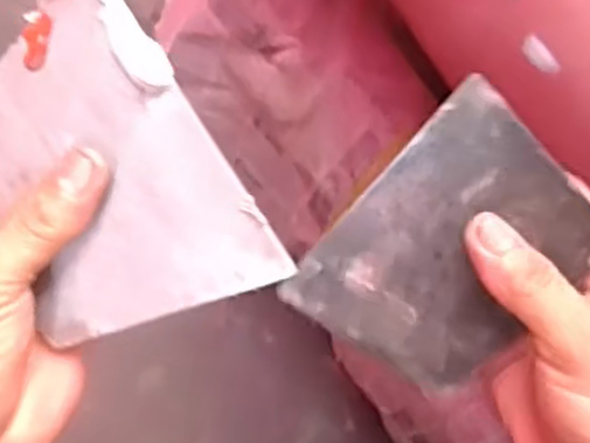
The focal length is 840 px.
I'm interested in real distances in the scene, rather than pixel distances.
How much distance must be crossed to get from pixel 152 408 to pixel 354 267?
1056 mm

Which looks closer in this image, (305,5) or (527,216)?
(527,216)

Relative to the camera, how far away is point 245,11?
0.822 metres

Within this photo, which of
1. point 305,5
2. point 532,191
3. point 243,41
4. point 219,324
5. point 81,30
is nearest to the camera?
point 81,30

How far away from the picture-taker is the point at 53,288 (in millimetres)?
316

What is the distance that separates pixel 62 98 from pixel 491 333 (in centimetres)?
19.8

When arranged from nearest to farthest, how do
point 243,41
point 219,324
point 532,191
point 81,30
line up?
point 81,30
point 532,191
point 243,41
point 219,324

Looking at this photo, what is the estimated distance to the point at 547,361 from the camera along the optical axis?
32.1cm

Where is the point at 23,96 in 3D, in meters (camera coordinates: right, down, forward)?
(-0.102, -0.047, 0.308)

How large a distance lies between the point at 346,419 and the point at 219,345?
0.241 m

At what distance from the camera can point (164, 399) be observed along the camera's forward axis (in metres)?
1.350

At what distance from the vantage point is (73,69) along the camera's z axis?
305mm

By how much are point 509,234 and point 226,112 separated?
0.690 m

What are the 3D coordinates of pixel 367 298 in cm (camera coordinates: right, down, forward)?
(3.0, 3.3, 36.3)

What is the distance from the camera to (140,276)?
31.5 cm

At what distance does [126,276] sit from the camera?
315 mm

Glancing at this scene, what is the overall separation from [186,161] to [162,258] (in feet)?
0.125

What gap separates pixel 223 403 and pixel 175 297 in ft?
3.611

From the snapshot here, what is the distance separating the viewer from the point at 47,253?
297 mm

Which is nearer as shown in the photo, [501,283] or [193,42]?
[501,283]

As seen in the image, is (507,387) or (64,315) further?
(507,387)

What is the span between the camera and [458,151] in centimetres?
33.4

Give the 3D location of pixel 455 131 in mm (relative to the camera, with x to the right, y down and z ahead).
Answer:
(61, -35, 332)
